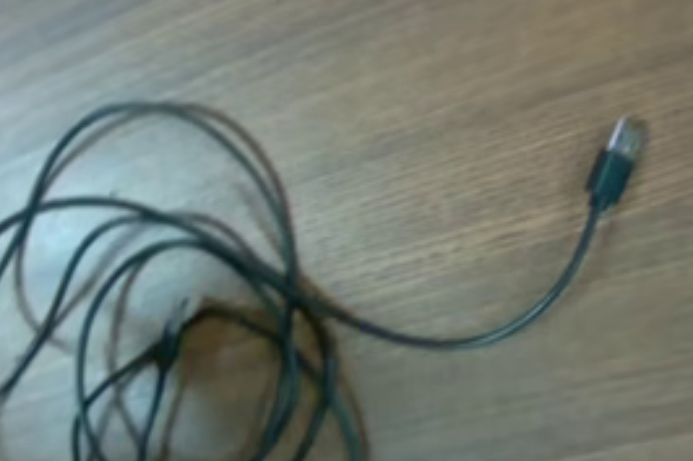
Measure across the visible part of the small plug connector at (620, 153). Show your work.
True span ≈ 3.6 cm
Opposite edges: (594, 206), (636, 122)
Span in the image = sqrt((636 - 594)^2 + (206 - 122)^2) = 94 px
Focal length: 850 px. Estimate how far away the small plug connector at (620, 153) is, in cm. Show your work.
Distance from the camera = focal length * true span / span in the image = 850 * 3.6 / 94 = 32.6 cm
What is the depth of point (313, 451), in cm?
35.3
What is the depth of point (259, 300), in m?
0.36
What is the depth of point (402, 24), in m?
0.34
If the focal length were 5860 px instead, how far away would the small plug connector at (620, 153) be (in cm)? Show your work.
Distance from the camera = focal length * true span / span in the image = 5860 * 3.6 / 94 = 224.4 cm
